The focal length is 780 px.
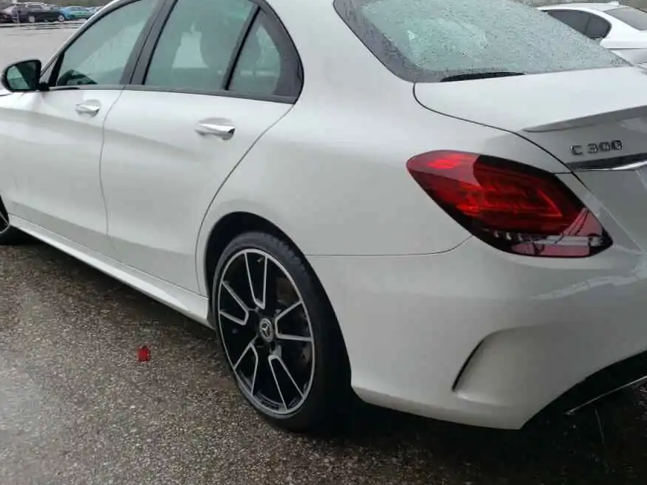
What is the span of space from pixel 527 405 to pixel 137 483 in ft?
4.32

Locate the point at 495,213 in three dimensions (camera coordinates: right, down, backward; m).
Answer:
(0.45, -0.08, -2.02)

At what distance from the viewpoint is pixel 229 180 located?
109 inches

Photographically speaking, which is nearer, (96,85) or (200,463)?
(200,463)

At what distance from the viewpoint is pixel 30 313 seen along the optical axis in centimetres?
407

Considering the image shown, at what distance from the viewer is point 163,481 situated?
262cm

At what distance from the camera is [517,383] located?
206 centimetres

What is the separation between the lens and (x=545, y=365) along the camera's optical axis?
2.03 meters

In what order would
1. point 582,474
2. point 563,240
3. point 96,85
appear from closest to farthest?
point 563,240 < point 582,474 < point 96,85

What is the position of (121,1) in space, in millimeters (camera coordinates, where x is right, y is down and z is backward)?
(-974, -1164, -3830)

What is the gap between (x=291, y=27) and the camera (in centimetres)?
275

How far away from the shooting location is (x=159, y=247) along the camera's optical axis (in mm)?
3296

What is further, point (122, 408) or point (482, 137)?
point (122, 408)

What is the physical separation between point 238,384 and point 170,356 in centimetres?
61

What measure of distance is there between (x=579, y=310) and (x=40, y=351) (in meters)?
2.55

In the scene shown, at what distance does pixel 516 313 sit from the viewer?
6.52 feet

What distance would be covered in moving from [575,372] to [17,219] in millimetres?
3591

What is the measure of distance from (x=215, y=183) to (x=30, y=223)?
207 centimetres

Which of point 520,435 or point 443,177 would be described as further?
point 520,435

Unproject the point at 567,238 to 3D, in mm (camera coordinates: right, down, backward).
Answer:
(635, -12, -2011)

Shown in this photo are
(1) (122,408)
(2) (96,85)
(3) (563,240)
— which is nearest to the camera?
(3) (563,240)

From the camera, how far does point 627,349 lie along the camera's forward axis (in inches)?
81.7

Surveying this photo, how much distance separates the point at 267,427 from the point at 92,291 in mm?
1821
